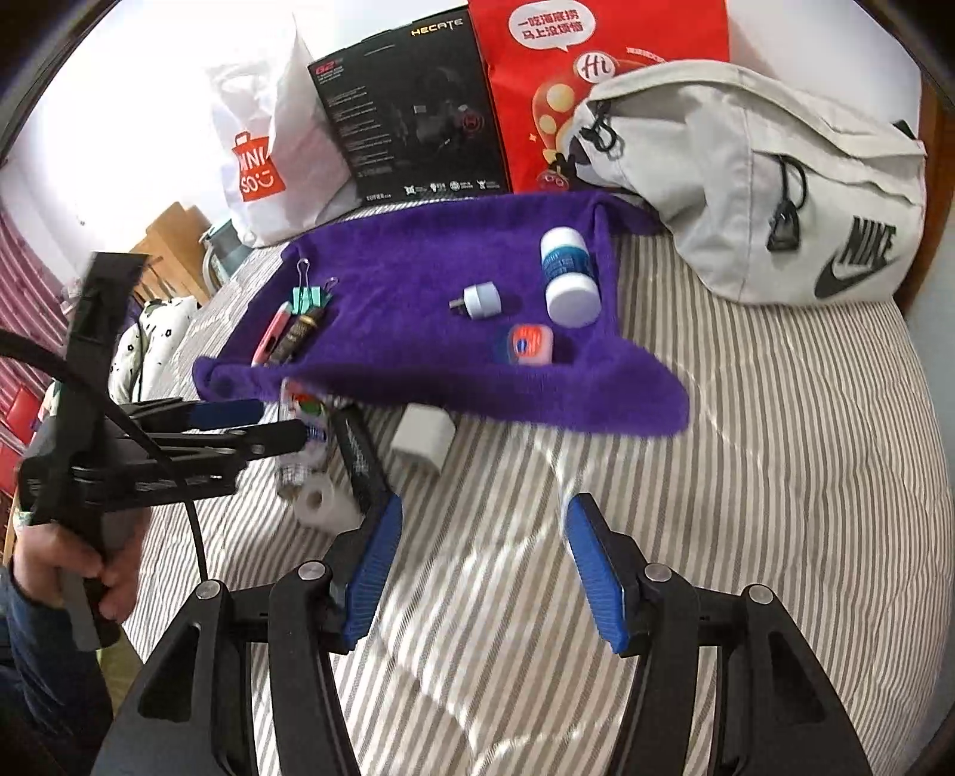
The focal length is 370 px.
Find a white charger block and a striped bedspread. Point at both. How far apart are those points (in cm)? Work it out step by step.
White charger block: pixel (425, 429), depth ≈ 19.9 cm
Striped bedspread: pixel (515, 677), depth ≈ 13.9 cm
Difference in the image plane ≈ 12.5 cm
Depth difference = 19.9 - 13.9 = 6.0 cm
Distance = √(difference in the image plane² + depth difference²) = √(12.5² + 6.0²) = 13.9 cm
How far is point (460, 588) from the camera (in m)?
0.171
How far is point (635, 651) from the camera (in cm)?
6.1
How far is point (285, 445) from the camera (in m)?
0.180
